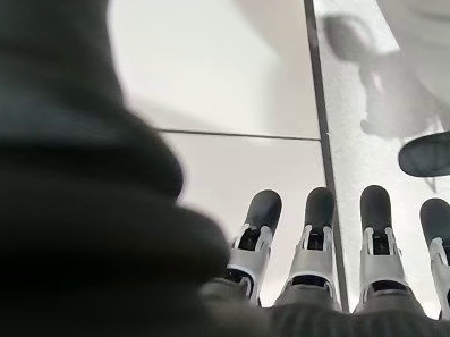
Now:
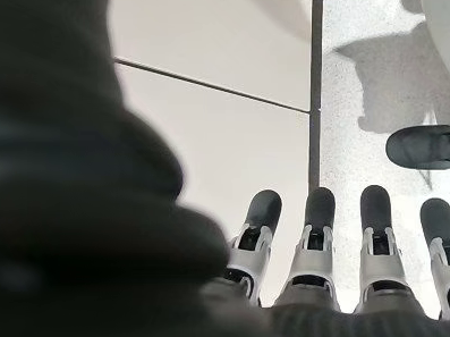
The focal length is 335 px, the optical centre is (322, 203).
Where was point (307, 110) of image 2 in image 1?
[317, 138]
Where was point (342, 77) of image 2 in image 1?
[346, 100]
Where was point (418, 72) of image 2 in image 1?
[418, 84]
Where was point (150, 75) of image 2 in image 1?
[175, 135]
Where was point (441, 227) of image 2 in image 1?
on the gripper
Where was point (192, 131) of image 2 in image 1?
[215, 178]
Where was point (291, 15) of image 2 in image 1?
[290, 54]
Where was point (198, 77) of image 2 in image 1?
[215, 129]
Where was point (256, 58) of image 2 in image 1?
[264, 100]
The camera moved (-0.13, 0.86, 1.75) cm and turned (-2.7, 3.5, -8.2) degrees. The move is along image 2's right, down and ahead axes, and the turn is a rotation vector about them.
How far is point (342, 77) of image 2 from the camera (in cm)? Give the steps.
Same point in image 1: (346, 100)
Lens distortion: small
With the camera's turn undone = (346, 100) rotated by (2.7, -3.5, 8.2) degrees = (342, 86)
Shift in y = 86 − 77 = 9 px, too small to triangulate
Estimated depth ≈ 54.4 cm
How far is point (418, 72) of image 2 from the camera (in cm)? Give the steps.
Same point in image 1: (418, 84)
Lens distortion: small
With the camera's turn undone = (418, 84) rotated by (2.7, -3.5, 8.2) degrees = (415, 82)
Shift in y = 82 − 72 = 10 px
Pixels from centre = 82 − 203 = -121 px
Depth = (focal length × move down − pixels from centre × move ahead) / shift = (335 × 0.86 − (-121) × 1.75) / 10 = (288.1 − (-211.75)) / 10 = 499.85 / 10 = 50.0 cm
